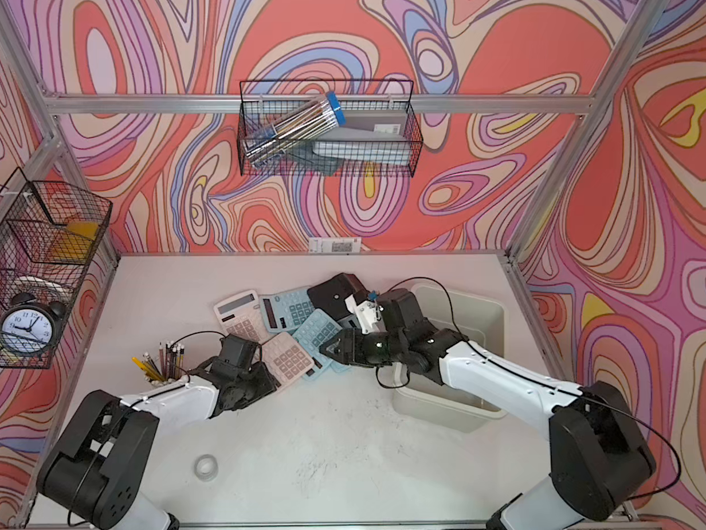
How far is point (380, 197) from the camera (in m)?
1.14
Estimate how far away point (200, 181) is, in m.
1.09
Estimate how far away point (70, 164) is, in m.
1.00
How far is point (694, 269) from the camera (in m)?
0.70
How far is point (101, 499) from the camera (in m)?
0.44
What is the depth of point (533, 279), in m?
1.18
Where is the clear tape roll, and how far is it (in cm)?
(205, 468), 84.5 cm
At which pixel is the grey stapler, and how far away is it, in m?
(354, 145), 0.895 m
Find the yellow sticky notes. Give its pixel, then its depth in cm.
(74, 246), 80.4 cm
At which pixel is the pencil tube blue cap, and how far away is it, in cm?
(324, 116), 79.1 cm
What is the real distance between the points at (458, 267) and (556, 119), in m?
0.43
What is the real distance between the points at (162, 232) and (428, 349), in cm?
85.2
